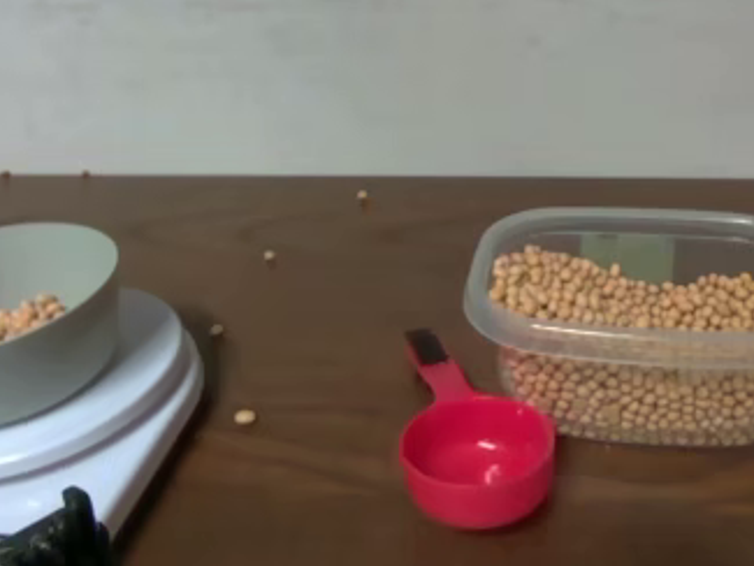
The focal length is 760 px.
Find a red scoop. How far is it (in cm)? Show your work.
Pixel: (481, 437)
Edge pixels: (406, 426), (554, 436)
Apparent span = √((554 − 406)² + (436 − 426)²) = 148 px
Actual span ≈ 6.3 cm
Distance from the camera = focal length × actual span / apparent span = 760 × 6.3 / 148 = 32.4 cm
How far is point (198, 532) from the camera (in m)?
0.31
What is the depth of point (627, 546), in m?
0.30
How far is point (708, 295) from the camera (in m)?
0.38
